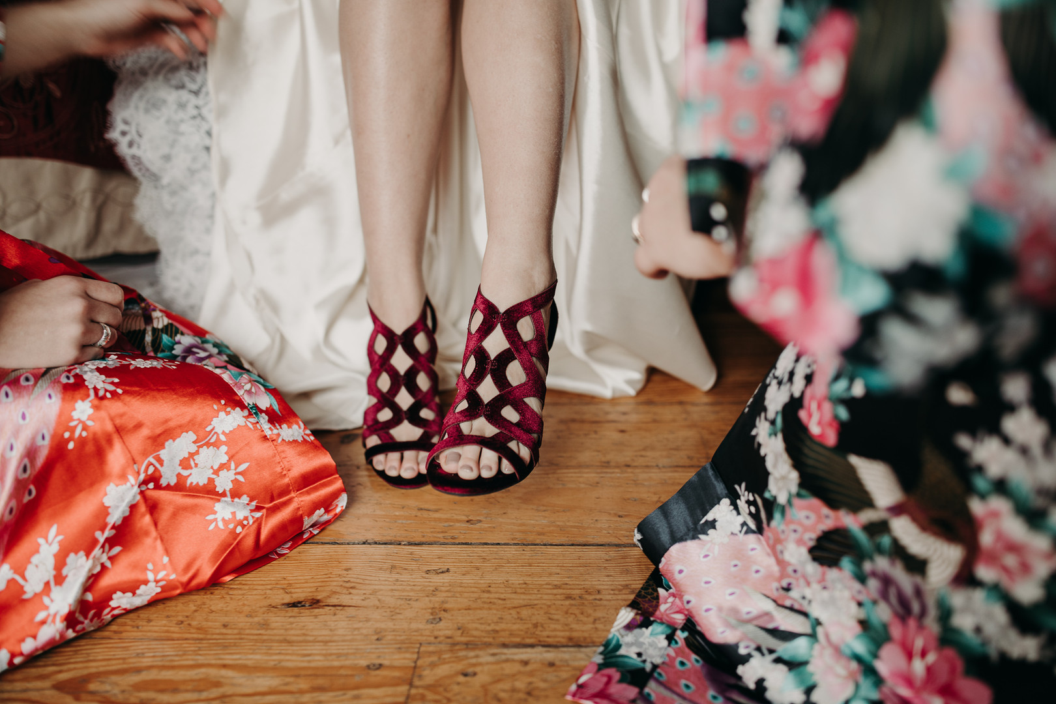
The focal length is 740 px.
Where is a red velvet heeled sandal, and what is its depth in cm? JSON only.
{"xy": [504, 394], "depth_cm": 58.5}
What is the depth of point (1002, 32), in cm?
27.2
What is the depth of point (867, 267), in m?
0.295
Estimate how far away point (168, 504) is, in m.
0.518
